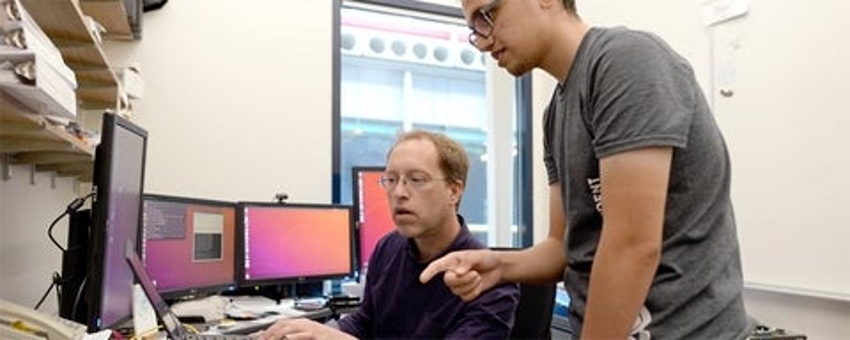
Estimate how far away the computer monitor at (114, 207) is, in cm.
120.6
